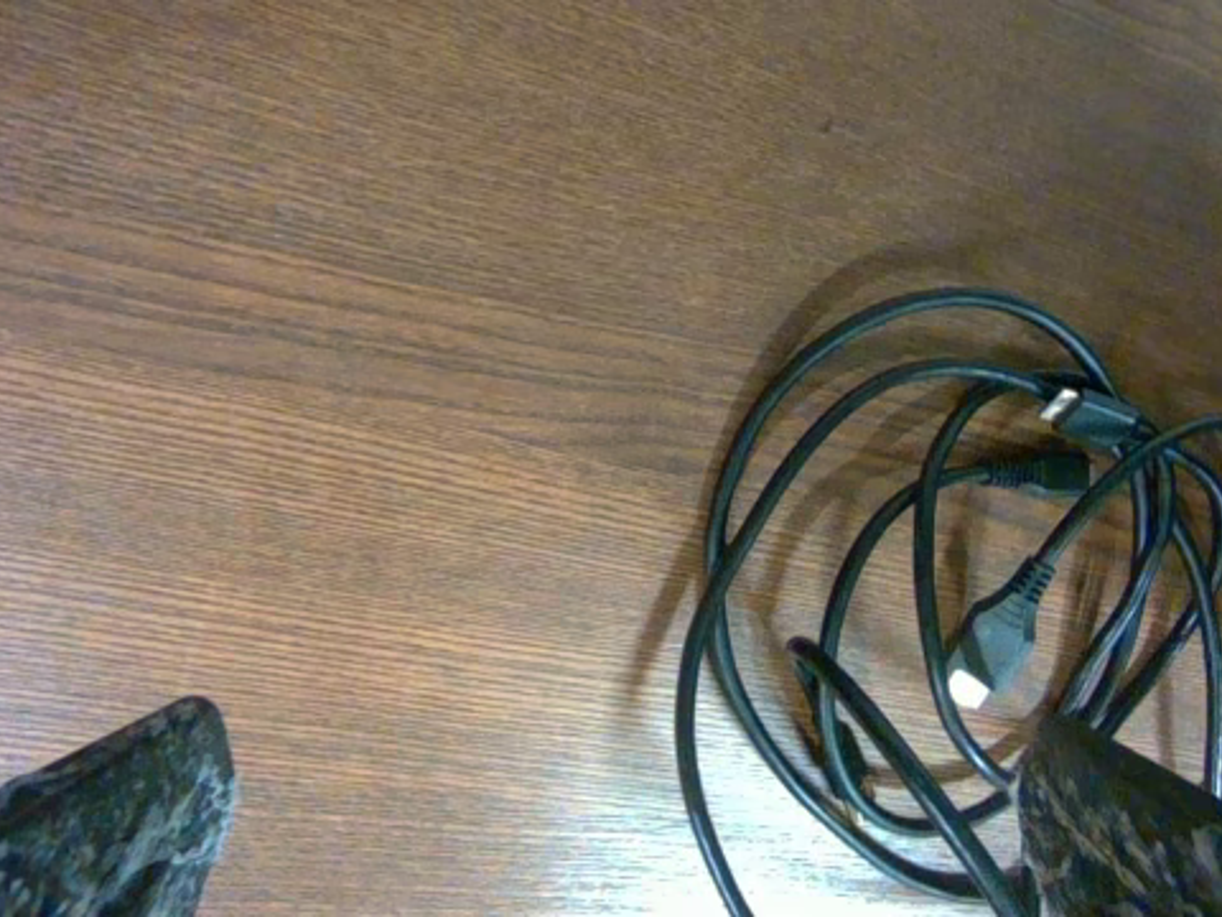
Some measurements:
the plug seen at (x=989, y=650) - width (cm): 2
